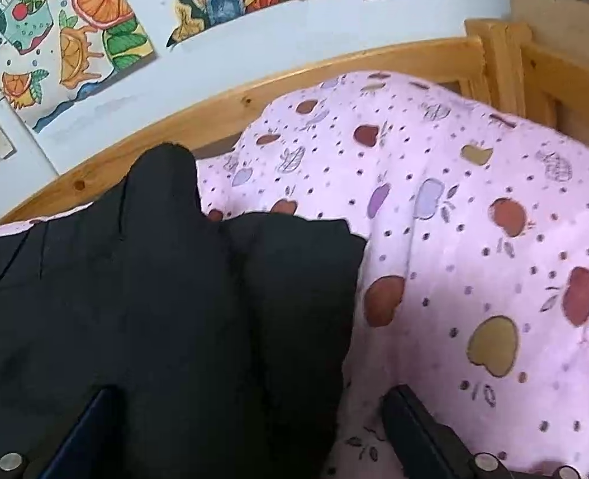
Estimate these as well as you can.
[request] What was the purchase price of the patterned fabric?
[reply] The price of the patterned fabric cannot be determined from the photo.
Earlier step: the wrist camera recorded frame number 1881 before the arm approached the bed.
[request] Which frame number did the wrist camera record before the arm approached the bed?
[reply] Frame number 1881.
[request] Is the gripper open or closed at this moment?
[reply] The gripper appears to be open, as its two dark fingers are spread well apart.
[request] I'd like the distance from the camera to the spot seen at (x=522, y=261). (Unit: mm) No need to be exact. Format: JSON
[reply] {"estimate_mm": 95}
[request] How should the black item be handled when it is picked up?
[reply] It should be grasped gently by a raised fold and lifted slowly so that it does not snag or drag the fabric beneath it.
